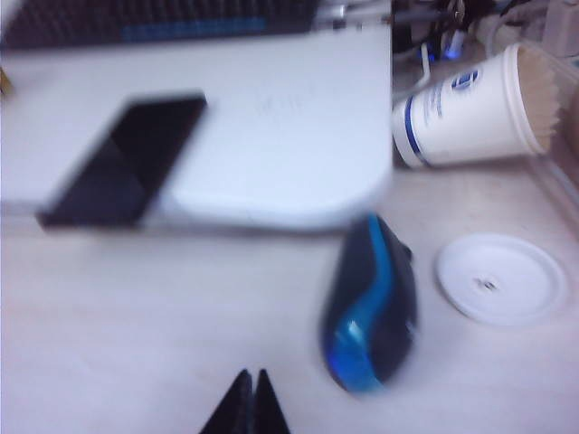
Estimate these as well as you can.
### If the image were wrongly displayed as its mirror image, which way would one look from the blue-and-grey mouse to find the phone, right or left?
right

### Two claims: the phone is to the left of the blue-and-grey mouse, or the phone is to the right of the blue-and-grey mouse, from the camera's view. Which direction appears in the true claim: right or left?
left

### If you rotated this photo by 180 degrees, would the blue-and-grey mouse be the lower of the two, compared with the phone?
no

